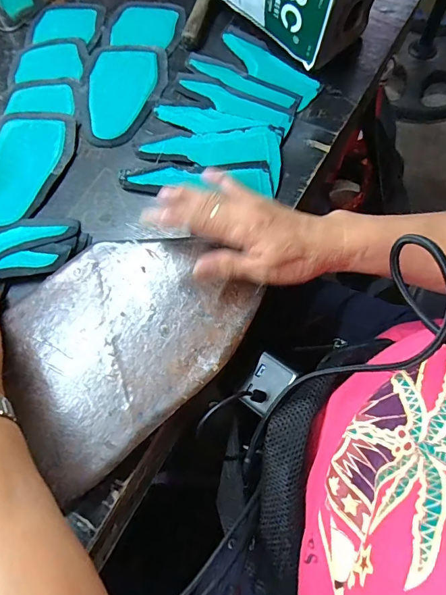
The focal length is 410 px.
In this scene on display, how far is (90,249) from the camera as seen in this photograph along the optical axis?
39.2 cm

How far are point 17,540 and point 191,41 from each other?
1.780ft

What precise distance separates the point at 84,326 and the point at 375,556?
27.4cm

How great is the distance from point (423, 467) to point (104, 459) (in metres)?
0.225

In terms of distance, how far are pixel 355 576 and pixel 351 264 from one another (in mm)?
219

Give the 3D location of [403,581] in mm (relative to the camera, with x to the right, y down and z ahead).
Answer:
(78, 122, 179)

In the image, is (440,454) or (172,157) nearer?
(440,454)

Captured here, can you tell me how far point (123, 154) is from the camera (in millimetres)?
458

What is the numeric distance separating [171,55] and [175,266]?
312 mm

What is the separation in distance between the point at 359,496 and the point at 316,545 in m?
0.051

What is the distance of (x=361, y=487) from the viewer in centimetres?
24.8

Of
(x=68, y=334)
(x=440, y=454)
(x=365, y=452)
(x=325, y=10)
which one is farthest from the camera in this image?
(x=325, y=10)

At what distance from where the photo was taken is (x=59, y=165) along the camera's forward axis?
44.8cm

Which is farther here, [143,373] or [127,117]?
[127,117]

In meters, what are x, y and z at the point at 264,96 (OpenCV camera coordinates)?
(0.048, -0.236, 0.466)

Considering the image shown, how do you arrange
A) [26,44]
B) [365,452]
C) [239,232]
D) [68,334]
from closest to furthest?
1. [365,452]
2. [239,232]
3. [68,334]
4. [26,44]

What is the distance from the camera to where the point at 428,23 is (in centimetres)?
141.9

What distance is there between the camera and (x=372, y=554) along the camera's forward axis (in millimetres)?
201

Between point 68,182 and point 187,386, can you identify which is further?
point 68,182

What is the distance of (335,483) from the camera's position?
25.6 centimetres

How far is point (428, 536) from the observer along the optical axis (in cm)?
18.1

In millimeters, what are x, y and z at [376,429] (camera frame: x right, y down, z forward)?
(95, 82, 254)

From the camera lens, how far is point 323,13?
418mm
